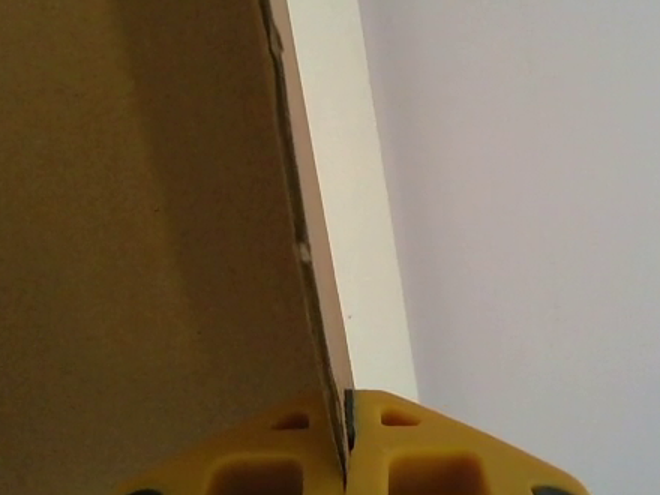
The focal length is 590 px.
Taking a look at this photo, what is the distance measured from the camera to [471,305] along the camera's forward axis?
1.687 ft

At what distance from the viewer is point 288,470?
7.4 cm

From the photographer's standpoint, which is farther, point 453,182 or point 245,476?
point 453,182

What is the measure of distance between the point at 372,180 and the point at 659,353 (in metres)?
0.27

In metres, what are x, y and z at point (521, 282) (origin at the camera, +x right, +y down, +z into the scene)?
(0.161, 0.029, 0.491)

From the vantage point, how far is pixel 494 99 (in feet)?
1.47

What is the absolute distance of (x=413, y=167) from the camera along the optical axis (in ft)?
1.61

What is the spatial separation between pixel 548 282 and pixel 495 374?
0.10 metres

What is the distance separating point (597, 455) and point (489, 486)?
52.1 cm

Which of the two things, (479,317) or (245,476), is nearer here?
(245,476)

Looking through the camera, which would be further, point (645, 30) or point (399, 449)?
point (645, 30)

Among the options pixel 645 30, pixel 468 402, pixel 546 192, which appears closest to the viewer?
pixel 645 30

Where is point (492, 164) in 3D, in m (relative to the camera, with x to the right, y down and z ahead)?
(0.132, -0.068, 0.467)

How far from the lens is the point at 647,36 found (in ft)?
1.30

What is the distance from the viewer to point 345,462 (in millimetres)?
71

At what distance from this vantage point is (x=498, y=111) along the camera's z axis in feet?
1.48

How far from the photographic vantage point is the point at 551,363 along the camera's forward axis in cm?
50.3

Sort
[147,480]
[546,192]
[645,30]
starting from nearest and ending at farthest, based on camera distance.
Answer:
[147,480], [645,30], [546,192]

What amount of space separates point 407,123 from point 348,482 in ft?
1.44

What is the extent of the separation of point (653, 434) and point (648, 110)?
270 millimetres

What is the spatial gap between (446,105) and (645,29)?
0.500 feet

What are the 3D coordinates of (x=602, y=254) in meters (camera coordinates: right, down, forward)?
(0.216, 0.005, 0.458)

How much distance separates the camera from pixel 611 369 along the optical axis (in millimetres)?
485
